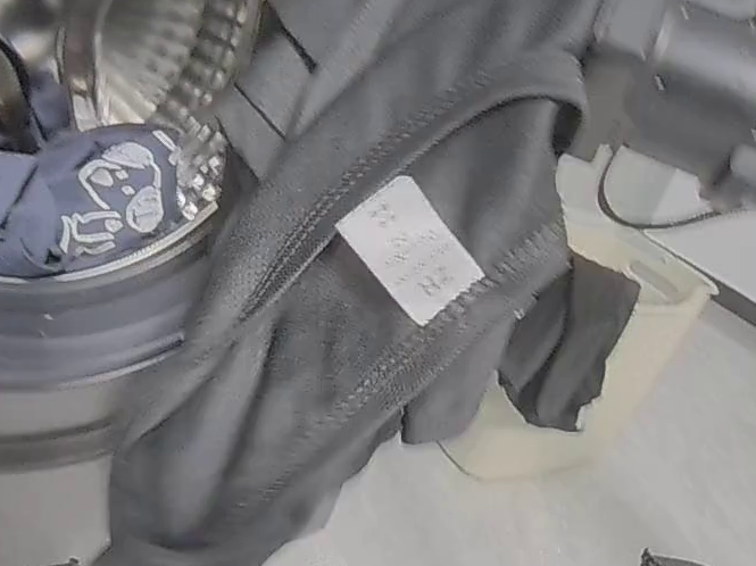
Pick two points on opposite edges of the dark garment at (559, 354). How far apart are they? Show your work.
True size ≈ 21.0 cm
Endpoints: (532, 423), (596, 261)
Size in the image = √((596 − 532)² + (423 − 261)²) = 174 px
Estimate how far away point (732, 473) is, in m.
1.075
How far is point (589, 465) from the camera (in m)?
0.956
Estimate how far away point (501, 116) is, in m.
0.149
